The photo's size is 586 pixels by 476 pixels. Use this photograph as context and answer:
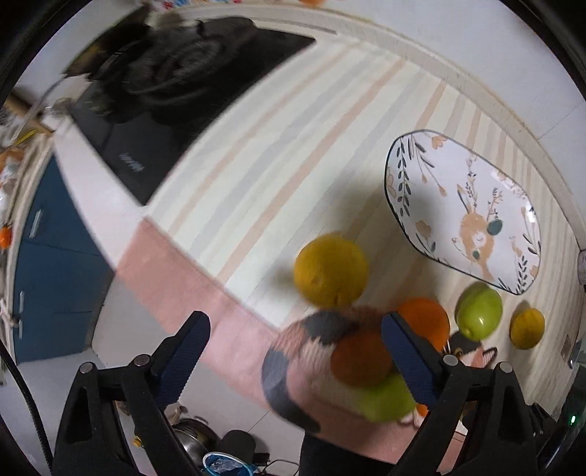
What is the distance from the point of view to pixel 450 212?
0.210 meters

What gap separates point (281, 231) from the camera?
226 millimetres

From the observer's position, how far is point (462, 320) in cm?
17.6

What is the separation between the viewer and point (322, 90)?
0.251m

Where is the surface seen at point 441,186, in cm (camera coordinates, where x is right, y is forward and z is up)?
(17.1, 21.5, 7.2)

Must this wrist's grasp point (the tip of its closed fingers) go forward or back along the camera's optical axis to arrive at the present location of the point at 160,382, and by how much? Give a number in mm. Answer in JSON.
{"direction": "back", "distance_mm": 73}

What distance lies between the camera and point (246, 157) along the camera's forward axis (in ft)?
0.789

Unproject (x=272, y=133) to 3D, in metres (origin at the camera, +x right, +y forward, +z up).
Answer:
(-0.026, 0.243, 0.138)

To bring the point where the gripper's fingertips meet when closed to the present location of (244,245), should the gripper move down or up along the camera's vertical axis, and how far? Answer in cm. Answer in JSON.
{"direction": "up", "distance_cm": 3.8}

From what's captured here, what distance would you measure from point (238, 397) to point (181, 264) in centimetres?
100.2

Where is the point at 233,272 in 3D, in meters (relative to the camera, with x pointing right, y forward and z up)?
(-0.062, 0.223, -0.024)

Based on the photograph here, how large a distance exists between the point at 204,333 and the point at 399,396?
0.168 m

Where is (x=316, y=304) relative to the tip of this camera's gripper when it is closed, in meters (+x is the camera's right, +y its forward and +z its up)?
(0.017, 0.038, -0.008)

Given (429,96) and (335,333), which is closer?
(335,333)

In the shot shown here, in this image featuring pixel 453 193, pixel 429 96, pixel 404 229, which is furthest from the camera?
pixel 429 96

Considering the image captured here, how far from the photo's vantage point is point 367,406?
159 mm

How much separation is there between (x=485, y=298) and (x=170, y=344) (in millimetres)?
258

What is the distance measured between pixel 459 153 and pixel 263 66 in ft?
1.006

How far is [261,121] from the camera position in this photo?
0.247 metres

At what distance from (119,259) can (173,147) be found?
0.550 ft

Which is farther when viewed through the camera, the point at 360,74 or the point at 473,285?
the point at 360,74

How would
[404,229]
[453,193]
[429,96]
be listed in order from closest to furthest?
1. [404,229]
2. [453,193]
3. [429,96]

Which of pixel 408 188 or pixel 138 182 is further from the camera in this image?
pixel 138 182

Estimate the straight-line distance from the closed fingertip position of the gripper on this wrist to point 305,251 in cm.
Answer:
5.4

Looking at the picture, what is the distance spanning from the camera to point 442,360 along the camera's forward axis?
63 millimetres

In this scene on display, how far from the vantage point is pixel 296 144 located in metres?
0.239

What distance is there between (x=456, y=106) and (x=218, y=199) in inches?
15.33
